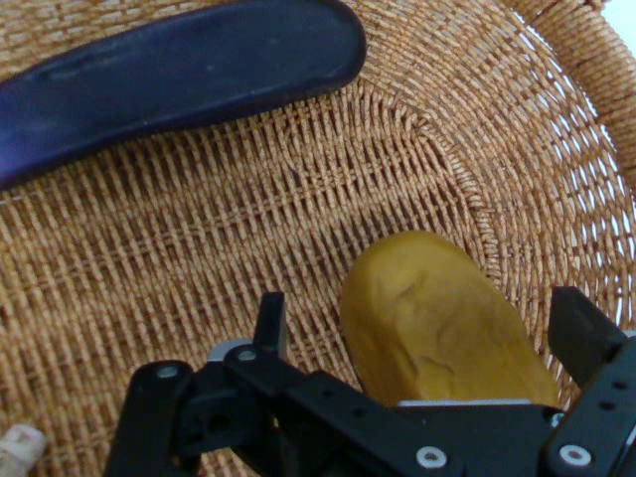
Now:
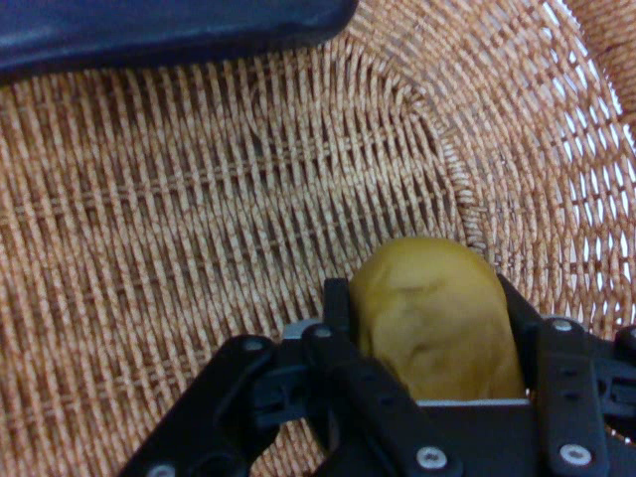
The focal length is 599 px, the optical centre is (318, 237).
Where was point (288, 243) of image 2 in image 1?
[331, 257]
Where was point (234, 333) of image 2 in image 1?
[295, 335]
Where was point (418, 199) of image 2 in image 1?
[435, 207]
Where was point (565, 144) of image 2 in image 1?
[555, 147]
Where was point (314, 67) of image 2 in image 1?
[334, 108]
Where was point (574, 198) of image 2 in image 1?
[568, 191]
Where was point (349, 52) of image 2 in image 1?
[361, 92]
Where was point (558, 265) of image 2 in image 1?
[563, 250]
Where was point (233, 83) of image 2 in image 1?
[270, 131]
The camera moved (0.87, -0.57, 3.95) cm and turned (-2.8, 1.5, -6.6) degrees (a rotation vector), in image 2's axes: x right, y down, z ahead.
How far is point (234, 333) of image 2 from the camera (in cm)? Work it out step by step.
Same point in image 1: (295, 335)
Lens distortion: small
Corrected for the turn = (295, 335) rotated by (2.8, -1.5, 6.6) degrees = (270, 301)
Shift in x = 270 - 234 = 36 px
Pixels from centre = 270 - 318 = -48 px
Depth = (focal length · move right - pixels from centre · move ahead) / shift = (599 · 0.87 - (-48) · 3.95) / 36 = (521.13 - (-189.6)) / 36 = 710.73 / 36 = 19.7 cm
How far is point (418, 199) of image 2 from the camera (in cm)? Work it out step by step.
Same point in image 1: (435, 207)
Lens distortion: small
Corrected for the turn = (435, 207) rotated by (2.8, -1.5, 6.6) degrees = (424, 191)
Shift in y = 191 - 199 = -8 px, too small to triangulate
Depth ≈ 22.8 cm
